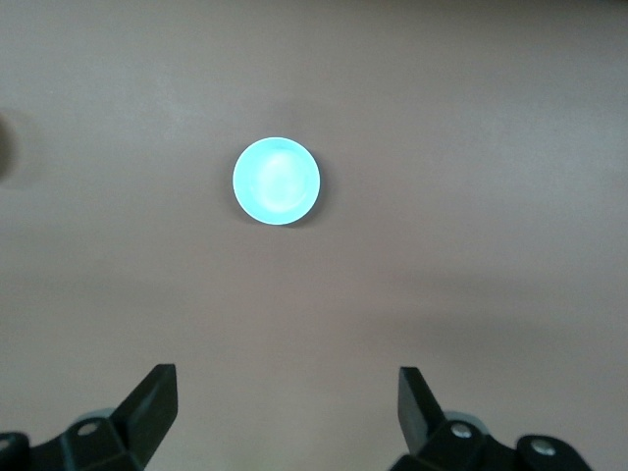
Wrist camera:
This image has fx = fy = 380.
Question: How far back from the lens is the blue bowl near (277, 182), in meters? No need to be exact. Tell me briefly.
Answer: Around 0.56 m.

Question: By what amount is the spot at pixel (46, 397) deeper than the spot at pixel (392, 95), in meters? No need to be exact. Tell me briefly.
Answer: The gap is 0.09 m.

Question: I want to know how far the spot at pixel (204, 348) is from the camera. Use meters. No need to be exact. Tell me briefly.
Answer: The depth is 0.61 m.

